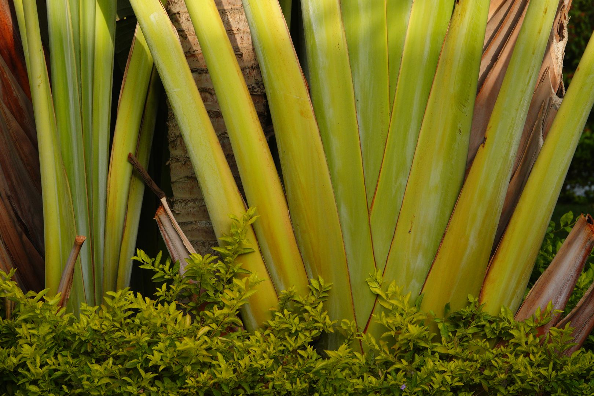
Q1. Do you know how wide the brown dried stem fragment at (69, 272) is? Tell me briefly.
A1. About 2 cm.

